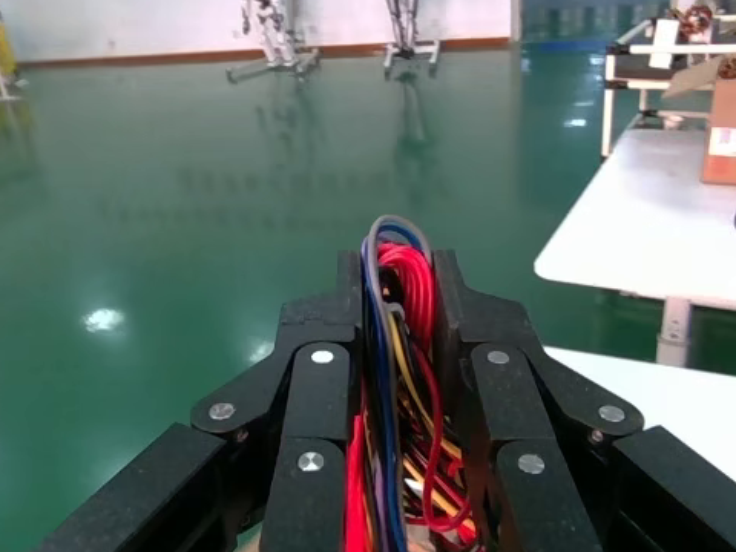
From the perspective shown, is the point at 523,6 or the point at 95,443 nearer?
the point at 95,443

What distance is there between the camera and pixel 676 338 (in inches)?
57.23

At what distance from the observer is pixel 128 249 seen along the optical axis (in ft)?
10.81

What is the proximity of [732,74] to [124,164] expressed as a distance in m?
3.72

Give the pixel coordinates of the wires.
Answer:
(400, 356)

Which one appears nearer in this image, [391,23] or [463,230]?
[463,230]

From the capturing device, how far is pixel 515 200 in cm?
350.4

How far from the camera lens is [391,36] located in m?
6.69

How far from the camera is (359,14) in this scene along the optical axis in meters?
6.65

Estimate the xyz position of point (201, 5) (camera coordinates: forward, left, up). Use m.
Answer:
(6.871, 1.730, 2.815)

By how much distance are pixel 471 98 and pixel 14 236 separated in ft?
11.33

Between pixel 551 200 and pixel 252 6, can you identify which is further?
pixel 252 6

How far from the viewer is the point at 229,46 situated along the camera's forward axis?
23.100 feet

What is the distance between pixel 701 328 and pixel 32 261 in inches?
116.40

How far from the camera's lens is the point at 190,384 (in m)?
2.32

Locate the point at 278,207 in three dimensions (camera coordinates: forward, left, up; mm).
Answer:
(3643, 490, 373)

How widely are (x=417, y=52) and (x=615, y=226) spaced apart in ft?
18.17

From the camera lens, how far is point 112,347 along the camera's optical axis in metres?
2.54
